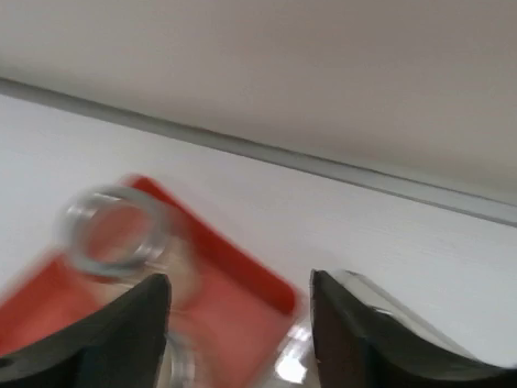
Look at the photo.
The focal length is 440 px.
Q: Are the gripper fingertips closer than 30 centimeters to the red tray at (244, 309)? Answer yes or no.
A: yes
